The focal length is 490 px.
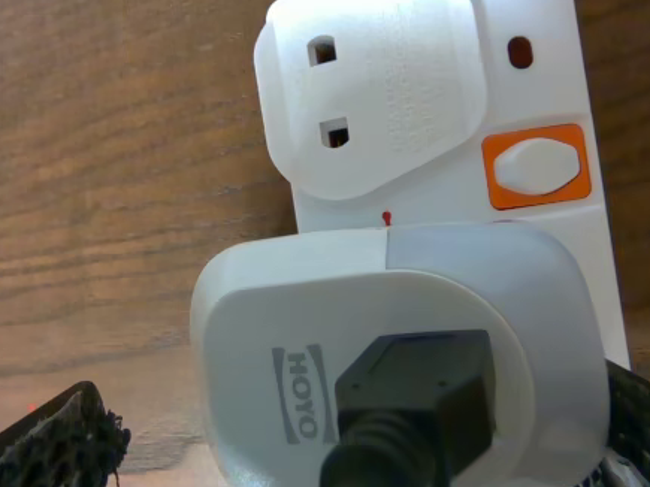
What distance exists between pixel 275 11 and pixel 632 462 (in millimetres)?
104

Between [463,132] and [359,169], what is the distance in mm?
22

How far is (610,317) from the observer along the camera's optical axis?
0.103 m

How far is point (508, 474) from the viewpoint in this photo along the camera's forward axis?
2.86 inches

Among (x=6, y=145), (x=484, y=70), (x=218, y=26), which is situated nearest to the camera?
(x=484, y=70)

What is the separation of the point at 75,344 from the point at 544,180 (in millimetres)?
152

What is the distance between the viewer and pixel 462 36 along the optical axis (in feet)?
0.314

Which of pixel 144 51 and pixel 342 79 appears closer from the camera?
pixel 342 79

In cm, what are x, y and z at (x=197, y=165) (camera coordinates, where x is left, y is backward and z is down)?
(3.8, -14.5, -2.4)

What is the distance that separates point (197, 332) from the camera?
0.282 feet

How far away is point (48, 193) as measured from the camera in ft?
0.527

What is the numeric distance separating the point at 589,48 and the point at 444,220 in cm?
5.7

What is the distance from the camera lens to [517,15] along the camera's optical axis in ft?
0.315

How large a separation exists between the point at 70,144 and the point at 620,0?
0.161 metres

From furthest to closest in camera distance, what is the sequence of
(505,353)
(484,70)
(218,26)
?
(218,26) > (484,70) > (505,353)

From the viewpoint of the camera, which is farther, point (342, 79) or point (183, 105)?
point (183, 105)

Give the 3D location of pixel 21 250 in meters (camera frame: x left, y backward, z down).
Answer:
(0.106, -0.166, 0.002)

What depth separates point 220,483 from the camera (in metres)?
0.151

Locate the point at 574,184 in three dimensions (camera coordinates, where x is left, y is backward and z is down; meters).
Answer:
(-0.050, -0.099, -0.012)

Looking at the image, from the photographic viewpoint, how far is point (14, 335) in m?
0.169

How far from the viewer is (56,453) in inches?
2.84

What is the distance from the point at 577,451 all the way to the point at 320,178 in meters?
0.067

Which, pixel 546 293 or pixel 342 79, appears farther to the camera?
pixel 342 79
